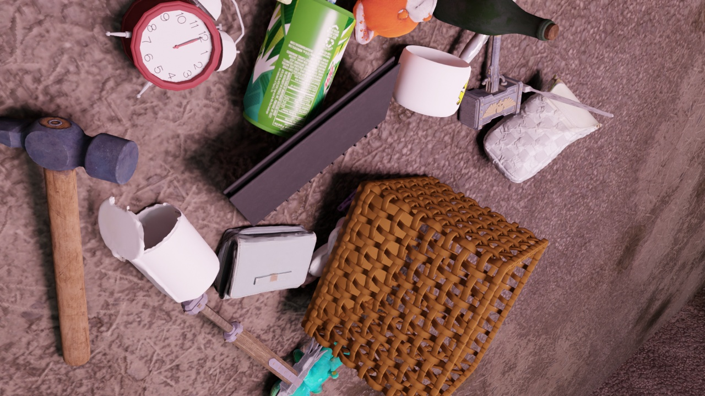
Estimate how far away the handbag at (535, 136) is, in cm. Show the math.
Edges: (496, 167), (579, 100)
True size across the line of sight ≈ 18.1 cm
Size in the image = √((579 - 496)² + (167 - 100)²) = 107 px
Focal length ≈ 510 px
Distance from the camera = focal length · true size / size in the image = 510 · 18.1 / 107 = 86.3 cm
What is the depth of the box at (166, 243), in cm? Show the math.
Edges: (104, 201), (212, 283)
True size across the line of sight ≈ 15.0 cm
Size in the image = √((212 - 104)² + (283 - 201)²) = 136 px
Distance from the camera = focal length · true size / size in the image = 510 · 15.0 / 136 = 56.2 cm
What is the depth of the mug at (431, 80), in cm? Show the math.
Edges: (398, 60), (468, 82)
True size across the line of sight ≈ 9.7 cm
Size in the image = √((468 - 398)² + (82 - 60)²) = 73 px
Distance from the camera = focal length · true size / size in the image = 510 · 9.7 / 73 = 67.8 cm
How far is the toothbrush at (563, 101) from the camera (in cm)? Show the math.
Edges: (523, 88), (612, 114)
True size across the line of sight ≈ 14.4 cm
Size in the image = √((612 - 523)² + (114 - 88)²) = 93 px
Distance from the camera = focal length · true size / size in the image = 510 · 14.4 / 93 = 79.0 cm
